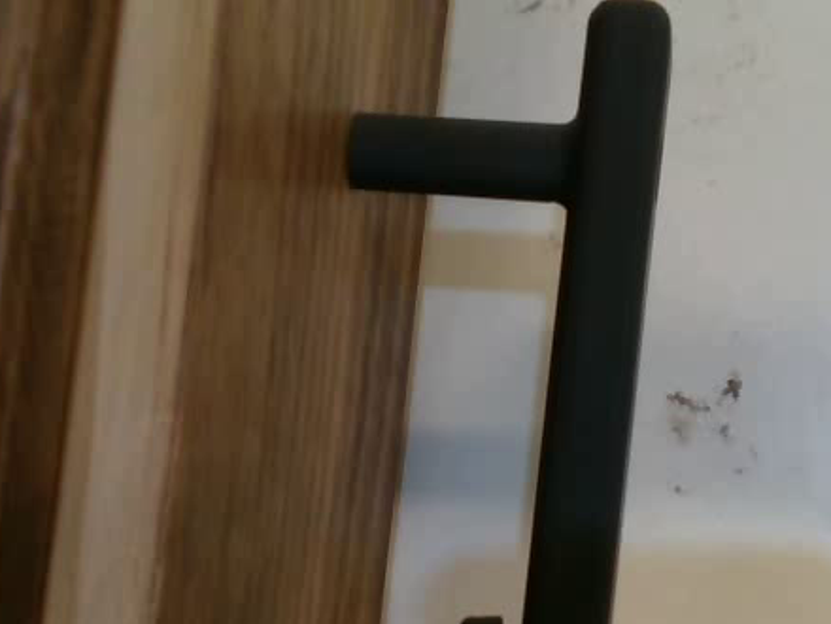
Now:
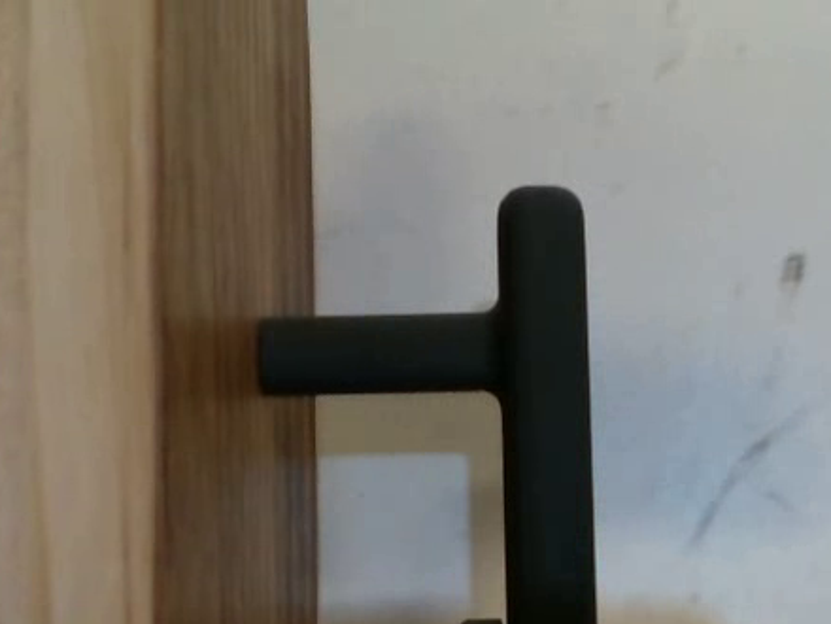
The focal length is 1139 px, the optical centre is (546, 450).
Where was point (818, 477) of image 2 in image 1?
out of view
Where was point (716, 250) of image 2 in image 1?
out of view
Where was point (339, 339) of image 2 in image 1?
moved
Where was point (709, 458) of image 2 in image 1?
out of view
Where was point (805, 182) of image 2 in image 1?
out of view
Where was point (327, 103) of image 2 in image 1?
out of view
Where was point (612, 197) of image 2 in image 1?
out of view
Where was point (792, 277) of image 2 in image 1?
out of view
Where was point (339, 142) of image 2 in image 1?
out of view
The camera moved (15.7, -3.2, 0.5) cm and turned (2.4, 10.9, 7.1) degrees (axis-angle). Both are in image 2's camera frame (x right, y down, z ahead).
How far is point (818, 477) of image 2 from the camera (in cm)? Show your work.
Same point in image 1: out of view, so can't triangulate
Estimated depth ≈ 25.9 cm
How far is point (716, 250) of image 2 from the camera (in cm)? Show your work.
Same point in image 1: out of view, so can't triangulate
Estimated depth ≈ 26.5 cm
